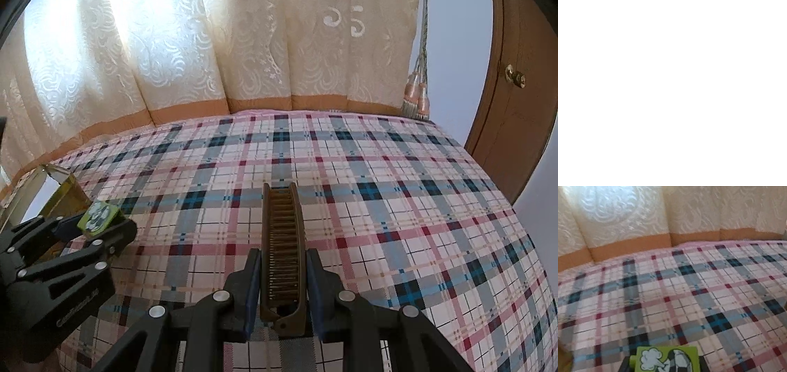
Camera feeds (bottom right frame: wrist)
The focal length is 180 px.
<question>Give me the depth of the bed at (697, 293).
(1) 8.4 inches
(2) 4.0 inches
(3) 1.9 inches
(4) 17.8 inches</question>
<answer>(1)</answer>
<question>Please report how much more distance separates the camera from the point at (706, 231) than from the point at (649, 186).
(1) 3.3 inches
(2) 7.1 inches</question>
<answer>(1)</answer>
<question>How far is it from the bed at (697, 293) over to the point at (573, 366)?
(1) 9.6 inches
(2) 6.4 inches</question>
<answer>(2)</answer>
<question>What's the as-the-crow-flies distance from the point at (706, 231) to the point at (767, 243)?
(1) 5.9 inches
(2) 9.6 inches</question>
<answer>(1)</answer>
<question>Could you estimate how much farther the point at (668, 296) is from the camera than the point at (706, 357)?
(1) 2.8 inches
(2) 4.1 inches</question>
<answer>(1)</answer>
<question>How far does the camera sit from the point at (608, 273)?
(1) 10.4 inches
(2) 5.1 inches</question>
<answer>(1)</answer>
